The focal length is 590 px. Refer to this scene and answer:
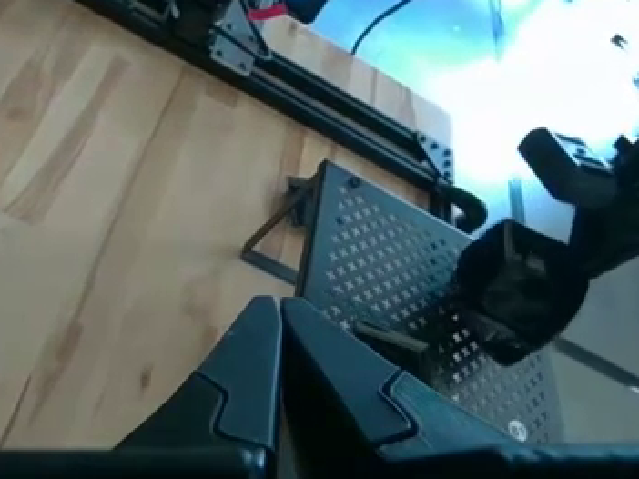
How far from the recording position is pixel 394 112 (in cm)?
83.0

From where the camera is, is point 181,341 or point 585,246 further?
point 181,341

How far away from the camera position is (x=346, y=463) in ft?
0.229

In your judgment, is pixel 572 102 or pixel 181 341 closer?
pixel 181 341

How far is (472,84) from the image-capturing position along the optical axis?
291.7cm

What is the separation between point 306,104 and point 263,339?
66.2 centimetres

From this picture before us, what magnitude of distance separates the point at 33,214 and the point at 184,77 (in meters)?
0.257

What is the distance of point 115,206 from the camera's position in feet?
1.712

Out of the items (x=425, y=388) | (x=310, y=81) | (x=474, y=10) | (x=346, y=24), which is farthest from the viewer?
(x=474, y=10)

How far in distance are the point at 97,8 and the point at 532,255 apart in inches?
19.97

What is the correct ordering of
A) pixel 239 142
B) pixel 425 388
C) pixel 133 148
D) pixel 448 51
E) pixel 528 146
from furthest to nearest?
pixel 448 51 > pixel 239 142 > pixel 133 148 > pixel 528 146 > pixel 425 388

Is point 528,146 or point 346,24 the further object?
point 346,24

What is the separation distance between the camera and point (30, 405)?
403mm

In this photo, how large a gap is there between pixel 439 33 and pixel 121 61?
8.779 feet

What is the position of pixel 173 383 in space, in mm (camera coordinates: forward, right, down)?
(473, -119, 117)

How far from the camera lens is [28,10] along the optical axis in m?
0.574

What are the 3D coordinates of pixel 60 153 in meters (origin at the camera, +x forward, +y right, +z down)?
(0.516, -0.237, -0.079)

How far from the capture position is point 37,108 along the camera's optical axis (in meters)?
0.524

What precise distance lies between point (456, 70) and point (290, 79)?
92.60 inches

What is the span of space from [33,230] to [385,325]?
0.292 m

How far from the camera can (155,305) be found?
49.7cm

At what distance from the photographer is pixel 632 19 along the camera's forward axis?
4287mm

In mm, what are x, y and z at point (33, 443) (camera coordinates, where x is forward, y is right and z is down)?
(393, -200, 144)
